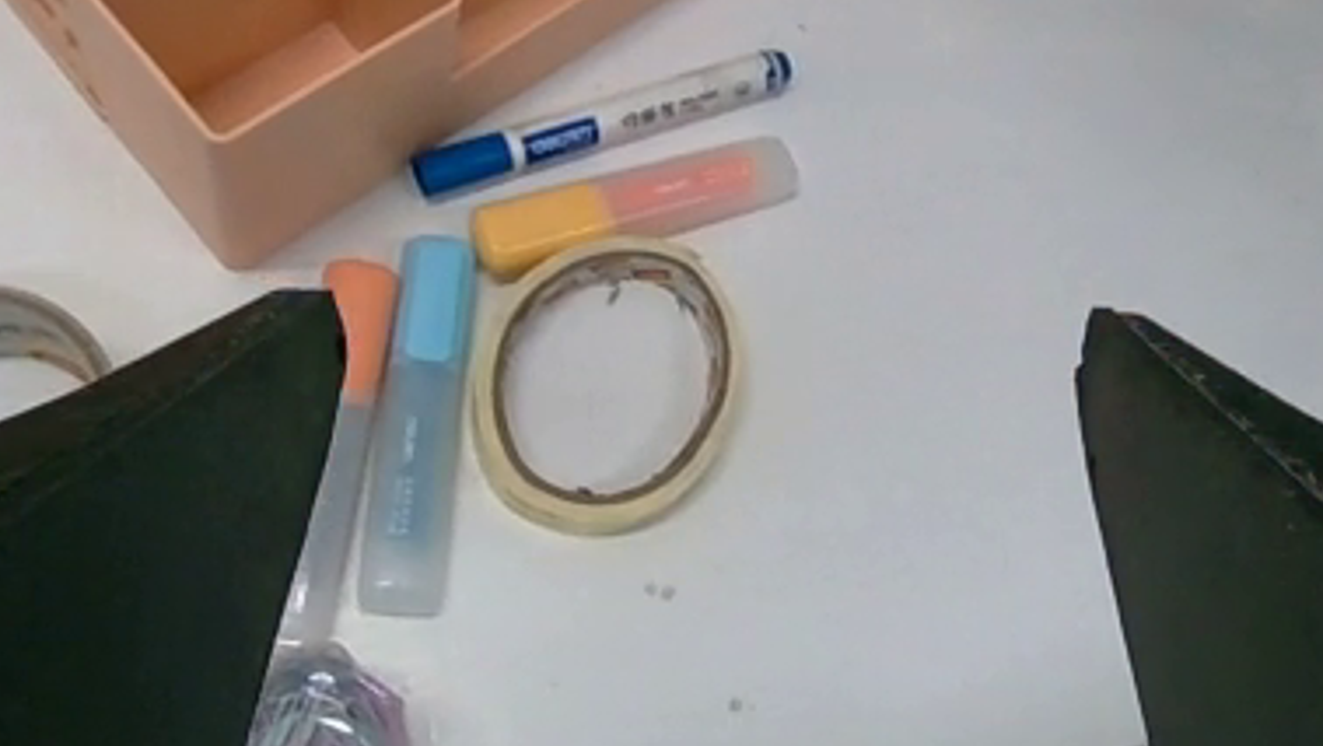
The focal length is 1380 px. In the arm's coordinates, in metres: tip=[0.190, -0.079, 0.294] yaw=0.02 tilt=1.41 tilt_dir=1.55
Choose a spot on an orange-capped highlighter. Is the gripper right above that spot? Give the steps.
Orange-capped highlighter: pixel (673, 197)
Spot straight below the gripper: (456, 720)
Error right in the image ≈ 0.052 m
Error up in the image ≈ 0.170 m
Image right, in the arm's axes = (cos(yaw), sin(yaw)) = (cos(0.02), sin(0.02)) = (1.000, 0.020)
Image up, in the arm's axes = (-sin(yaw), cos(yaw)) = (-0.020, 1.000)
Move = error right × image right + error up × image up = 0.052 × (1.000, 0.020) + 0.170 × (-0.020, 1.000) = (0.049, 0.171) m
New position = tip + move = (0.190, -0.079) + (0.049, 0.171) = (0.239, 0.092) m
Distance to move = √(0.049² + 0.171²) = 0.178 m
Lined up (within 0.02 m)? 0.178 ≥ 0.02, so no
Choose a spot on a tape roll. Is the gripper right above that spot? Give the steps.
Tape roll: pixel (582, 513)
Spot straight below the gripper: (456, 720)
Error right in the image ≈ 0.029 m
Error up in the image ≈ 0.058 m
Image right, in the arm's axes = (cos(yaw), sin(yaw)) = (cos(0.02), sin(0.02)) = (1.000, 0.020)
Image up, in the arm's axes = (-sin(yaw), cos(yaw)) = (-0.020, 1.000)
Move = error right × image right + error up × image up = 0.029 × (1.000, 0.020) + 0.058 × (-0.020, 1.000) = (0.028, 0.059) m
New position = tip + move = (0.190, -0.079) + (0.028, 0.059) = (0.218, -0.020) m
Distance to move = √(0.028² + 0.059²) = 0.065 m
Lined up (within 0.02 m)? 0.065 ≥ 0.02, so no
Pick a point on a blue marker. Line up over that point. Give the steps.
Blue marker: pixel (456, 166)
Spot straight below the gripper: (456, 720)
Error right in the image ≈ -0.022 m
Error up in the image ≈ 0.169 m
Image right, in the arm's axes = (cos(yaw), sin(yaw)) = (cos(0.02), sin(0.02)) = (1.000, 0.020)
Image up, in the arm's axes = (-sin(yaw), cos(yaw)) = (-0.020, 1.000)
Move = error right × image right + error up × image up = -0.022 × (1.000, 0.020) + 0.169 × (-0.020, 1.000) = (-0.025, 0.169) m
New position = tip + move = (0.190, -0.079) + (-0.025, 0.169) = (0.165, 0.090) m
Distance to move = √((-0.025)² + 0.169²) = 0.171 m
Lined up before moving (within 0.02 m)? 0.171 ≥ 0.02, so no
